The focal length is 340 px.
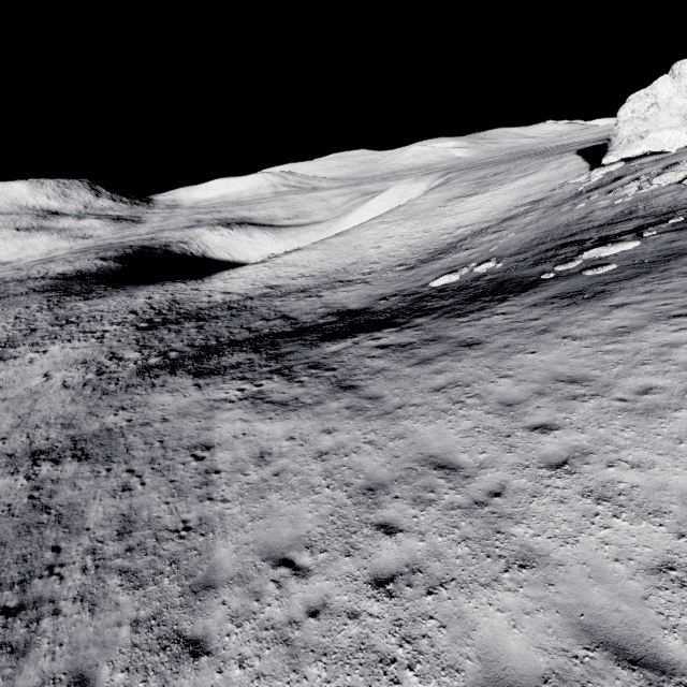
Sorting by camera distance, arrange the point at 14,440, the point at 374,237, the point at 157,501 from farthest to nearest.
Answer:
the point at 374,237, the point at 14,440, the point at 157,501

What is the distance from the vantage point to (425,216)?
47875 mm

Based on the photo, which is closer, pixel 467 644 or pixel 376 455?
pixel 467 644

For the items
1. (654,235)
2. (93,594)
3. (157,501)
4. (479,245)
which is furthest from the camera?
(479,245)

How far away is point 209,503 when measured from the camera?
9.84 metres

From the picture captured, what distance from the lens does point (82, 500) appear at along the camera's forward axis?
11742mm

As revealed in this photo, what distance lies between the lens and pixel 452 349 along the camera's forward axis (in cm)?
1284

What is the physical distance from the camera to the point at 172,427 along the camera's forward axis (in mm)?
14844

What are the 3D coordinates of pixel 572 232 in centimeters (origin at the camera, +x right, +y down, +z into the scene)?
(1427, -692, 2139)

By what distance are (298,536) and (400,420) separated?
13.6 feet

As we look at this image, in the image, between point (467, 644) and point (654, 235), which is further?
point (654, 235)

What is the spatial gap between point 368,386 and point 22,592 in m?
11.1

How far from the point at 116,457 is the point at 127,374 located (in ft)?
37.0

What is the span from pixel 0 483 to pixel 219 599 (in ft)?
43.5

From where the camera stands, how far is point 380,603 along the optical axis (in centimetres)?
600

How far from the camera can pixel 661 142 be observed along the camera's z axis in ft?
91.6

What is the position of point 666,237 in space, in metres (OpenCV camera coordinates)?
(13.92, -4.56, 14.83)

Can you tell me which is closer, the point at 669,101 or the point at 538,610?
the point at 538,610

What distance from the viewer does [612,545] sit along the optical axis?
554 cm

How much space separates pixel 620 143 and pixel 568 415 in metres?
35.3

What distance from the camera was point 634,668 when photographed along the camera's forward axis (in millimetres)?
4363

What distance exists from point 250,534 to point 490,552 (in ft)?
17.8

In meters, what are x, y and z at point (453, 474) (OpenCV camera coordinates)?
(2.50, 2.99, 7.81)
